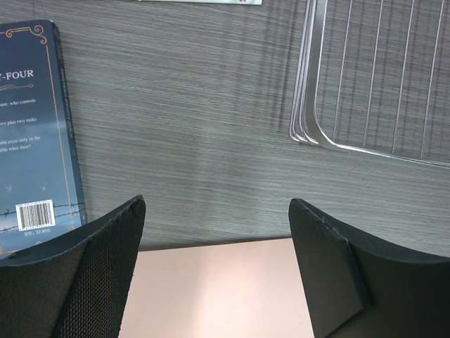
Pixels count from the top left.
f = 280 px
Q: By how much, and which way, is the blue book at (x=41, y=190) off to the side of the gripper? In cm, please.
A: left 15.7 cm
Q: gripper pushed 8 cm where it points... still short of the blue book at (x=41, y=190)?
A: no
